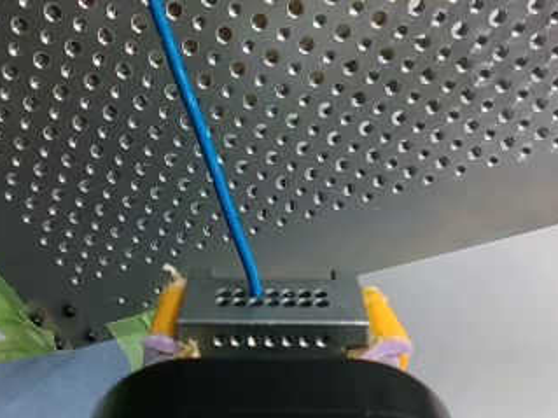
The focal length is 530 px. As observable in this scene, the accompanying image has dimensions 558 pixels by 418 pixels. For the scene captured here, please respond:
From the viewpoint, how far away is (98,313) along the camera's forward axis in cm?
40.9

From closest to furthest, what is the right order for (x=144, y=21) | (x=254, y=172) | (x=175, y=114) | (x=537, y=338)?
1. (x=144, y=21)
2. (x=175, y=114)
3. (x=254, y=172)
4. (x=537, y=338)

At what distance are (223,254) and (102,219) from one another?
8.7 cm

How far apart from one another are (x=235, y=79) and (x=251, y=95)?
14mm

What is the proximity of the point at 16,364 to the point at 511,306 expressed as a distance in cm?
45.1

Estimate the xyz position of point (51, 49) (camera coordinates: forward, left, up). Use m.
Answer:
(0.288, 0.124, 0.087)

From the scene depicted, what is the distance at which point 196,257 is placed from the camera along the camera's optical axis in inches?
14.92

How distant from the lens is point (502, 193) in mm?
357

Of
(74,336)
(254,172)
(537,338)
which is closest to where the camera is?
(254,172)

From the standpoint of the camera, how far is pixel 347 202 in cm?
35.5

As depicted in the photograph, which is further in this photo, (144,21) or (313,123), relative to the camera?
(313,123)

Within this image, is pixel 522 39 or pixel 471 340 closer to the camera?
pixel 522 39

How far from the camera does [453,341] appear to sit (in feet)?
1.47

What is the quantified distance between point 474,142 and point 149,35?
0.20 m

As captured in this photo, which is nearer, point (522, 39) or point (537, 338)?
point (522, 39)

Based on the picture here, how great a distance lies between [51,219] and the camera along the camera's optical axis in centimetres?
35.4

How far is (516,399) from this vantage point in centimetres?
49.9

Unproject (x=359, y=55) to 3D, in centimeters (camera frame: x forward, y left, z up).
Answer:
(29.7, -4.5, 8.5)

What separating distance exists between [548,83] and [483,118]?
0.127ft

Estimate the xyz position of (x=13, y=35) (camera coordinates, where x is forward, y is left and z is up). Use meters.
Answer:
(0.283, 0.142, 0.093)

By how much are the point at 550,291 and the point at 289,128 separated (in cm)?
25.1

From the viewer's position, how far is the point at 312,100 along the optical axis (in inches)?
12.28

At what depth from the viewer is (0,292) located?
393mm
